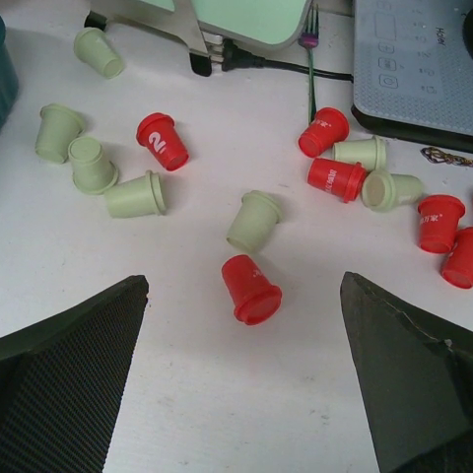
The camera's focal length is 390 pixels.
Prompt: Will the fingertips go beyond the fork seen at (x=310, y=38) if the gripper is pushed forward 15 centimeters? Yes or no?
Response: no

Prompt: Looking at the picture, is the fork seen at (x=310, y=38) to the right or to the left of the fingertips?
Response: right

